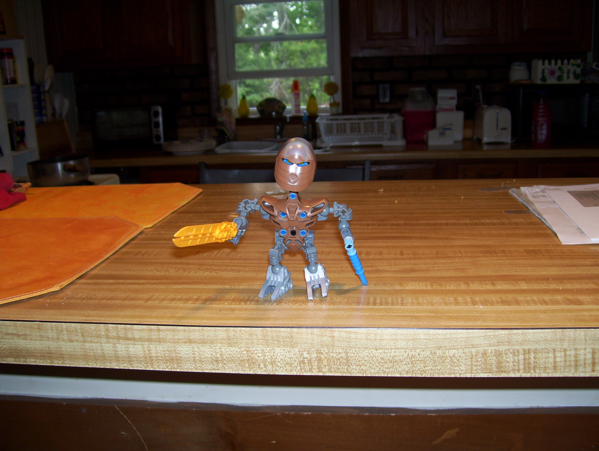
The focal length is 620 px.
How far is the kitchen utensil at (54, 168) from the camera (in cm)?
244.7
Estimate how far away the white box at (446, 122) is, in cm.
350.4
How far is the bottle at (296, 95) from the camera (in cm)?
353.4
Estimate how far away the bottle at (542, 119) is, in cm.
285.2
